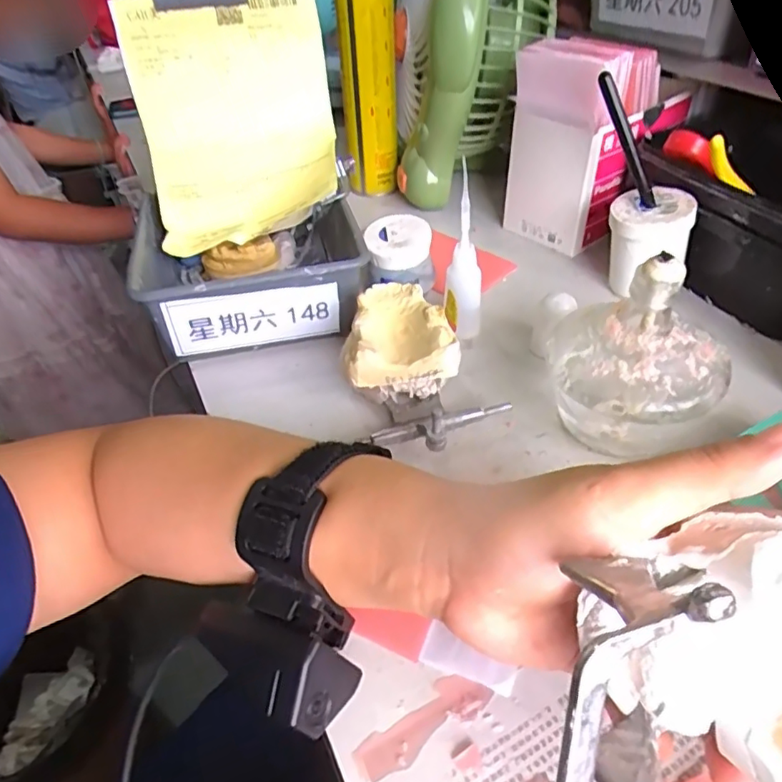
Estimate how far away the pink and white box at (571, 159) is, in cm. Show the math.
Opposite edges: (590, 39), (572, 256)
True size ≈ 18.6 cm
Size in the image = sqrt((590 - 572)^2 + (256 - 39)^2) = 218 px
Focal length ≈ 580 px
Depth = focal length * true size / size in the image = 580 * 18.6 / 218 = 49.5 cm
